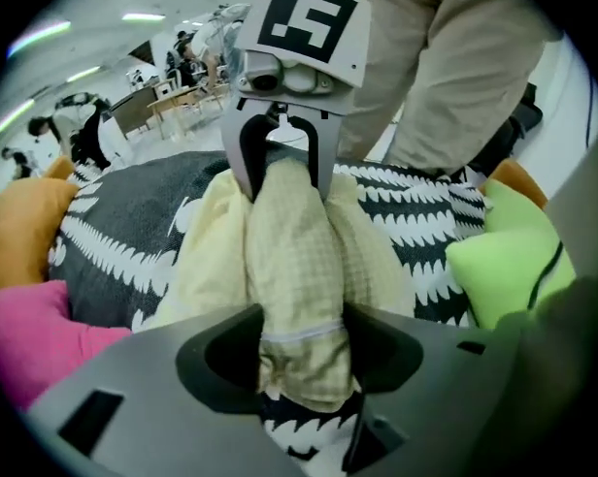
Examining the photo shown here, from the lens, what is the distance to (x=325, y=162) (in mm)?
123

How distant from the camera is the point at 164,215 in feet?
0.46

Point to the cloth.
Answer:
(296, 268)

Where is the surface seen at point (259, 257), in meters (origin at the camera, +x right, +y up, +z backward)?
(-0.025, -0.012, -0.091)

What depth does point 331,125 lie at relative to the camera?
0.348 ft

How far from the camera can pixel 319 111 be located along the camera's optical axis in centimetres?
10.1

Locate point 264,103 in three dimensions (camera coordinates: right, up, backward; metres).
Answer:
(-0.030, 0.115, -0.095)

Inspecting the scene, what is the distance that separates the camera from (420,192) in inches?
6.94

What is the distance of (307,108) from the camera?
9.9 centimetres

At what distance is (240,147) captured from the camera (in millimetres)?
116

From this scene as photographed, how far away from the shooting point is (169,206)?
148 millimetres

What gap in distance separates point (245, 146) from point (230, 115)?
0.105ft

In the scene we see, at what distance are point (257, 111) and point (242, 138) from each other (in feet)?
0.10
